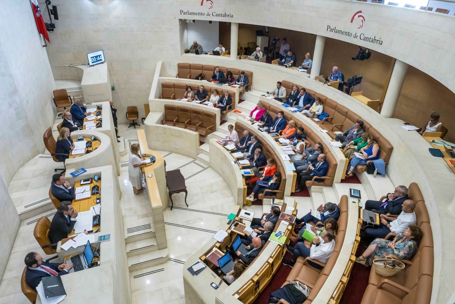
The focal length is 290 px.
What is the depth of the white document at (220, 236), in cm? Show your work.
Edge pixels: (224, 230), (216, 240)
Physical size ≈ 24.6 cm
Size in the image = √((224 − 216)² + (240 − 230)²) = 13 px
Distance from the camera = focal length × physical size / size in the image = 290 × 24.6 / 13 = 548.8 cm
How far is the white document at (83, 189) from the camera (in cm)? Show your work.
Edge pixels: (74, 190), (90, 188)
Physical size ≈ 31.3 cm
Size in the image = √((90 − 74)² + (190 − 188)²) = 16 px
Distance from the camera = focal length × physical size / size in the image = 290 × 31.3 / 16 = 567.3 cm
